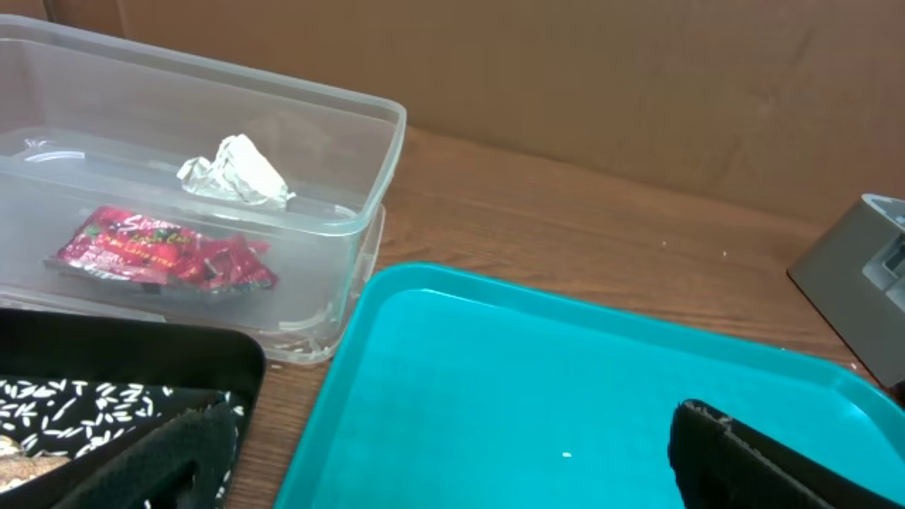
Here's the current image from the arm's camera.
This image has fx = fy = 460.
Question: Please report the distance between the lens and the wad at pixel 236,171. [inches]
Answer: 13.1 inches

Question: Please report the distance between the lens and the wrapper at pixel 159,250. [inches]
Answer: 9.5 inches

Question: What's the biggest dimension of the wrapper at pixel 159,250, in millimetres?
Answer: 110 millimetres

